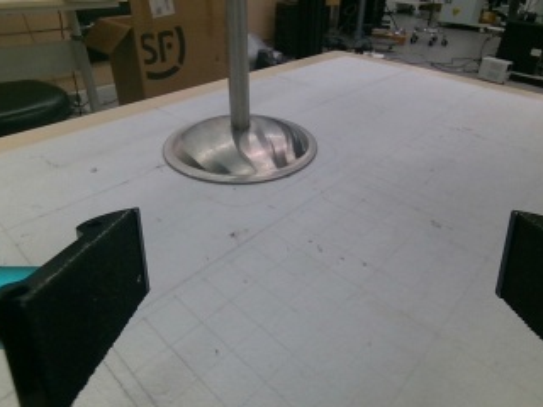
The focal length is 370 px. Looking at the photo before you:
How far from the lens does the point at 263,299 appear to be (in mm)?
209

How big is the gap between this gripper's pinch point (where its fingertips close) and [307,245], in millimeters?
138

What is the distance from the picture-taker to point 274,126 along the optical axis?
0.385 m

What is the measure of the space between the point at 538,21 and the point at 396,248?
374.7cm

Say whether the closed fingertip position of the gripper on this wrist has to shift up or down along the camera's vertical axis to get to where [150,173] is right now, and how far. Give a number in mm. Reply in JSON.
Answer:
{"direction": "up", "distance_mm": 33}

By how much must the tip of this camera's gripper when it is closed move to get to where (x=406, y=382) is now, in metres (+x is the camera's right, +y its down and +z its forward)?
(0.049, 0.076, 0.055)

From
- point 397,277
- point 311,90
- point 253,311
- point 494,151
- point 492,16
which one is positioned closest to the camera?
point 253,311

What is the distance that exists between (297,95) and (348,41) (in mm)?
3277

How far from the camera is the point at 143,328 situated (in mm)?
192

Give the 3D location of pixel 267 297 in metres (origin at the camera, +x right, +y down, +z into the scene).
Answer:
(-0.002, 0.054, 0.210)

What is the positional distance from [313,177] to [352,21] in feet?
11.878

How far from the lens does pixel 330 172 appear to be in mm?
334

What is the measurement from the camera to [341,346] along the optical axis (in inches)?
7.22

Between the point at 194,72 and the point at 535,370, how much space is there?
5.812ft

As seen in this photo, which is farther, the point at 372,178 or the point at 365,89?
the point at 365,89

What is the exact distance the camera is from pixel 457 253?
0.244m

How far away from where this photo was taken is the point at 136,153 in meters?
0.358

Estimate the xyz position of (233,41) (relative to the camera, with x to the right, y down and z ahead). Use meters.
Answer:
(-0.032, -0.138, 0.315)

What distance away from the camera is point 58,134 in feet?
1.277

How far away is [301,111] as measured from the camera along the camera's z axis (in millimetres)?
463

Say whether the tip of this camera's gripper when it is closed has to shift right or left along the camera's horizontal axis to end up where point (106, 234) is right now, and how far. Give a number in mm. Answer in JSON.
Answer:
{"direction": "left", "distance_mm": 49}

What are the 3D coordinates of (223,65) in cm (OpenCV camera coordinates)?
(-23.8, -68.6, 183.5)

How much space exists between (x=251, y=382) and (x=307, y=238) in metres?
0.110

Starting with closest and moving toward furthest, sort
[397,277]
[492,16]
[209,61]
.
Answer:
[397,277] → [209,61] → [492,16]

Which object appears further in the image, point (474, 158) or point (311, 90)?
point (311, 90)

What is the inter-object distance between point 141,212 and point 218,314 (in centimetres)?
11.5

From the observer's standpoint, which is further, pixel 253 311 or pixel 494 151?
pixel 494 151
